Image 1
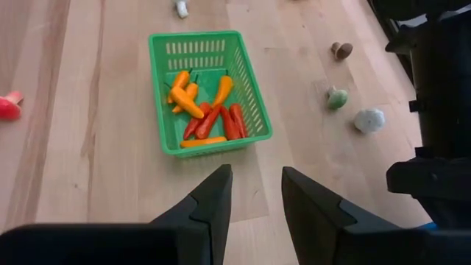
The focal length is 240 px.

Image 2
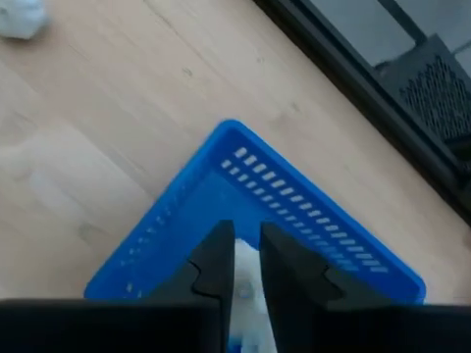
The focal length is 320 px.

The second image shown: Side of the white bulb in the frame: left.
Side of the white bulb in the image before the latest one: right.
